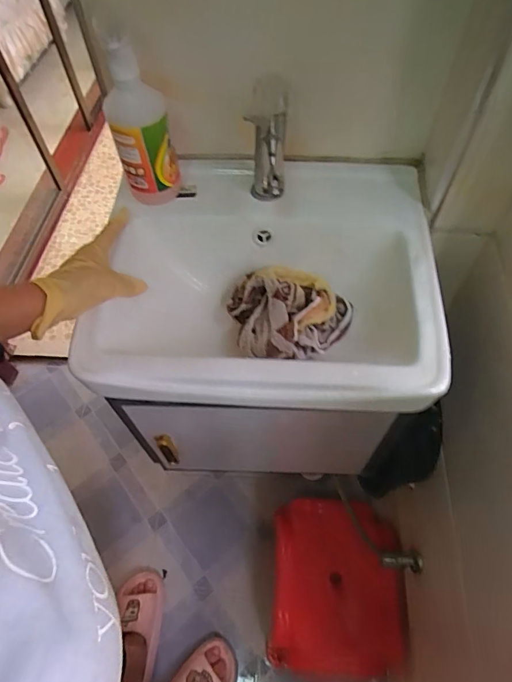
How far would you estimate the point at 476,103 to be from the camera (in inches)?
18.42

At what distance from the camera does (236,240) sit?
623 millimetres

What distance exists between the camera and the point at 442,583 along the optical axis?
85.0 centimetres

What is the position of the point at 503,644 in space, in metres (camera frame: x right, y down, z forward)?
(0.433, 0.532, 0.758)

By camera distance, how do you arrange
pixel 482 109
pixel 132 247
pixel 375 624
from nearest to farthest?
pixel 482 109
pixel 132 247
pixel 375 624

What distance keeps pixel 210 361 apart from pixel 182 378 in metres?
0.036

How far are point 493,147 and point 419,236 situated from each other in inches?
4.93

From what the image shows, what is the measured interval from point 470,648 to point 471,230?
2.423 feet

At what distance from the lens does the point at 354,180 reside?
63.3 centimetres

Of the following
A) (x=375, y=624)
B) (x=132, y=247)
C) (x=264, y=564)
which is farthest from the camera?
(x=264, y=564)

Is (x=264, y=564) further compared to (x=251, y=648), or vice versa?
(x=264, y=564)

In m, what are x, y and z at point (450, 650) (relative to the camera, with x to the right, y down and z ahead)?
(0.359, 0.572, 0.799)

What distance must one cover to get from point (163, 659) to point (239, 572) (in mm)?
260

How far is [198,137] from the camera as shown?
67.8 centimetres

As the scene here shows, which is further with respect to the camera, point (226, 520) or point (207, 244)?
point (226, 520)

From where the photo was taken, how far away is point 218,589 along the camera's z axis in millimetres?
1138

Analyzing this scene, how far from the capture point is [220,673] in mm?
1010

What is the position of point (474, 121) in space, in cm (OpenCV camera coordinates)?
(24.5, -24.7, 48.6)

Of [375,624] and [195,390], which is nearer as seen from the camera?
[195,390]

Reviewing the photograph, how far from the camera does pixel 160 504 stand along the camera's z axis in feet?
4.140

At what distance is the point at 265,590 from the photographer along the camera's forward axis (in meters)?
1.135

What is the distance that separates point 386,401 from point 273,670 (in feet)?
3.145

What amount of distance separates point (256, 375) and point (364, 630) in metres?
0.715
